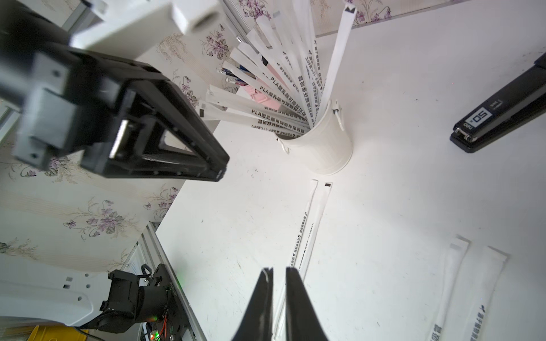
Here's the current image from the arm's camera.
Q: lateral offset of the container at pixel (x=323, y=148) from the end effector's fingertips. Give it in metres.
right: 0.069
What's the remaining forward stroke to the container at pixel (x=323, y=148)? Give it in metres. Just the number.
0.205
